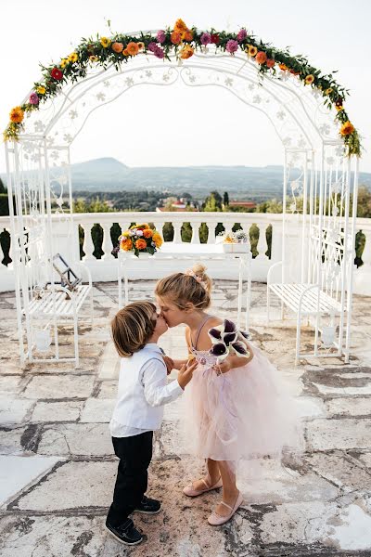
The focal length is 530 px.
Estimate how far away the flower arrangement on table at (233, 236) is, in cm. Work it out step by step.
Endpoints: (216, 240), (246, 235)
Physical size ≈ 31.9 cm
Apparent size = √((246 - 216)² + (240 - 235)²) = 30 px
Distance = focal length × physical size / apparent size = 530 × 31.9 / 30 = 563.6 cm
